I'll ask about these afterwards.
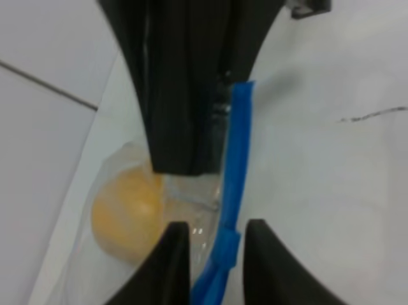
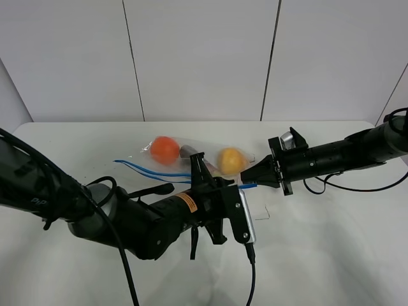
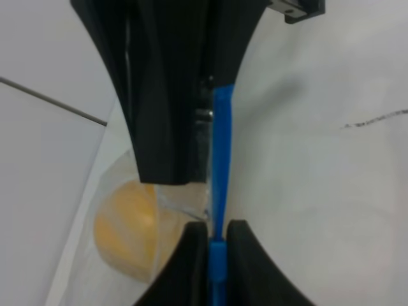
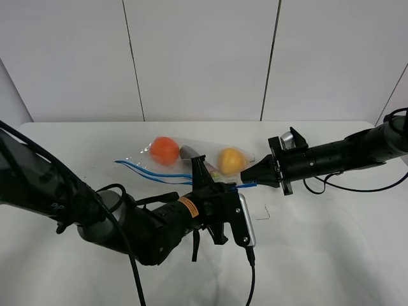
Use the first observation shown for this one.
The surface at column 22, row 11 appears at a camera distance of 55.2 cm.
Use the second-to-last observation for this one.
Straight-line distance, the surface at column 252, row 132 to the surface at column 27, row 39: 43.3 cm.
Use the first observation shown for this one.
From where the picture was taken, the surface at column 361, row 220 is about 18.5 cm away.
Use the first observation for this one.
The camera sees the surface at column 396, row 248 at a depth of 16.6 cm.
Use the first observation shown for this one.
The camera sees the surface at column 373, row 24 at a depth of 23.4 cm.
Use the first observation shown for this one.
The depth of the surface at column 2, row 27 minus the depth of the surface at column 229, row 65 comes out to 41.2 cm.
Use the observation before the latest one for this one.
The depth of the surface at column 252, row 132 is 28.7 cm.
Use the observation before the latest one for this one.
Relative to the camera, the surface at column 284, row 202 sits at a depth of 22.6 cm.
